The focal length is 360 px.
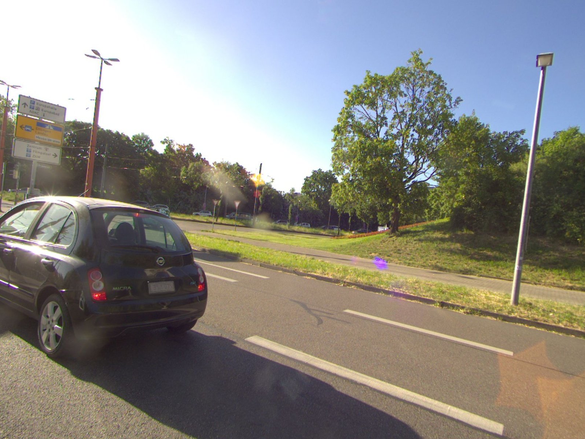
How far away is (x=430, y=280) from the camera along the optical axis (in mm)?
12246

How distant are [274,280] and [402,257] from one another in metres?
10.9

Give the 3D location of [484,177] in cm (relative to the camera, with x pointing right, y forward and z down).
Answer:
(1072, 1983, -221)

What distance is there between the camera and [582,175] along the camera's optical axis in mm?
18797

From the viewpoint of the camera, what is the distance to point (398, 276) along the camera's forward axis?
500 inches

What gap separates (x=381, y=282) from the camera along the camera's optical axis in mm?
10522

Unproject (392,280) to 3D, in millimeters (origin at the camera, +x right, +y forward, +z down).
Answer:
(3310, 11734, 1920)

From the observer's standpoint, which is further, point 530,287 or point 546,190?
point 546,190

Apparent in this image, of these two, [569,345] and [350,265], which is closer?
[569,345]

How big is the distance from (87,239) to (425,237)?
20841mm

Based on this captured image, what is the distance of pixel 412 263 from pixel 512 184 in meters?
7.78

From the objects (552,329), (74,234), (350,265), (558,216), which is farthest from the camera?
(558,216)

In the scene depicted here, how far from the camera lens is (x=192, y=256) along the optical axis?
4.45 meters

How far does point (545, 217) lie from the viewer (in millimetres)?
18003

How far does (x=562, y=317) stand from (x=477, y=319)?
205cm

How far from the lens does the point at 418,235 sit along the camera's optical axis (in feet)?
74.4

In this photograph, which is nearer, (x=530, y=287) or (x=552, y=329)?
(x=552, y=329)

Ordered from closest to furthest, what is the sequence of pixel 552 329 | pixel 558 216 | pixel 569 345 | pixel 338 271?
pixel 569 345 → pixel 552 329 → pixel 338 271 → pixel 558 216

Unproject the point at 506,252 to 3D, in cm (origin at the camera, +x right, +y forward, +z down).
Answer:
(1056, 1744, 157)

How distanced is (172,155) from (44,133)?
5814cm

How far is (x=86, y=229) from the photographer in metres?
3.63

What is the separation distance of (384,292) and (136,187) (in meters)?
71.1

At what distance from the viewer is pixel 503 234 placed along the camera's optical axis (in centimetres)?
1944
